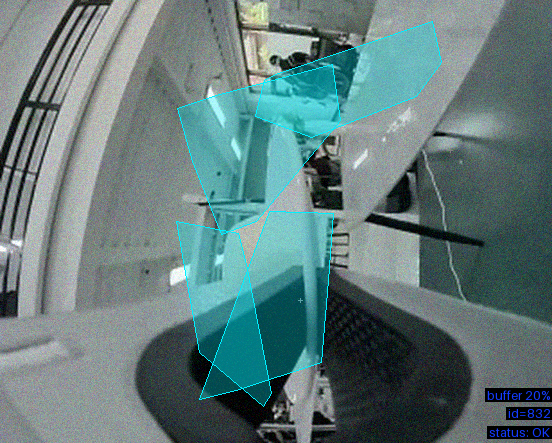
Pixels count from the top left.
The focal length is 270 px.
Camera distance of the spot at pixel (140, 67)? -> 1.99 m
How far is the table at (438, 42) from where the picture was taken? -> 0.39 m
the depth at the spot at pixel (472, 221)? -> 1.26 m
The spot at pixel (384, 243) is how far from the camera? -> 2.27 m
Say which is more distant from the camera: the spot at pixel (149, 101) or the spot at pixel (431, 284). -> the spot at pixel (149, 101)
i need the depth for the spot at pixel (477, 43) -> 0.28 m
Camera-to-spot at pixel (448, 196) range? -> 1.50 m
